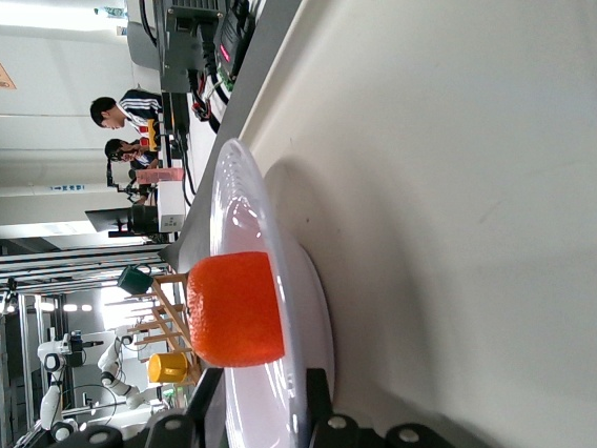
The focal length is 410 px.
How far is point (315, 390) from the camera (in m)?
0.141
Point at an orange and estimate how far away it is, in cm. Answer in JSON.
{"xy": [232, 307], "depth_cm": 20.5}
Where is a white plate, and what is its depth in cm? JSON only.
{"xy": [268, 431], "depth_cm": 25.4}
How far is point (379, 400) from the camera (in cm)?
15.9
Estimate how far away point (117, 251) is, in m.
1.364
